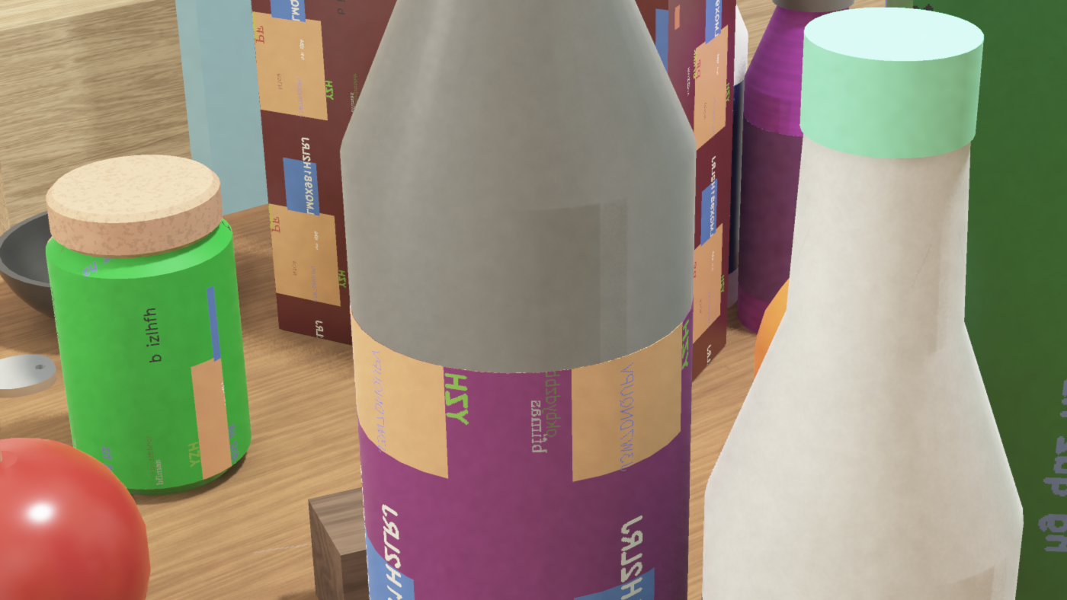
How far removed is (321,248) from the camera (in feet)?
2.349

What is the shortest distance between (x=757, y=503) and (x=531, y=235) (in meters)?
0.071

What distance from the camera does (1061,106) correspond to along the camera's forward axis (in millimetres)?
370

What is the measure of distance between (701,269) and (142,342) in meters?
0.205

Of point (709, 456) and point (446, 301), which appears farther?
point (709, 456)

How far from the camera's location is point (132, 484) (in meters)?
0.623

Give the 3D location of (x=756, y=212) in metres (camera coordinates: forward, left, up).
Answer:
(0.712, -0.084, 0.033)

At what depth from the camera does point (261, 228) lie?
2.738ft

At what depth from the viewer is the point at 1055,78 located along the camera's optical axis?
0.368m

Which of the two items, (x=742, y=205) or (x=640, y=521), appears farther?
(x=742, y=205)

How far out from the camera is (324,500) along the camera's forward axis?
22.11 inches

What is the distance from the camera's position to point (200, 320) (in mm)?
606

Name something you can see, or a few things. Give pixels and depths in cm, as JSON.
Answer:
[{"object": "jar", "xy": [148, 320], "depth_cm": 59.8}]

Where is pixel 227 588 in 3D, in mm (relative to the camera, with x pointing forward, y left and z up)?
(581, 94, -89)

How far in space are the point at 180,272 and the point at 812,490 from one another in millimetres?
310

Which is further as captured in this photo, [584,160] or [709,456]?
[709,456]

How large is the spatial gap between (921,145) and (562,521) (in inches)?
5.05

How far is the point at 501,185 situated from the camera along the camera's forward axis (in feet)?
1.209
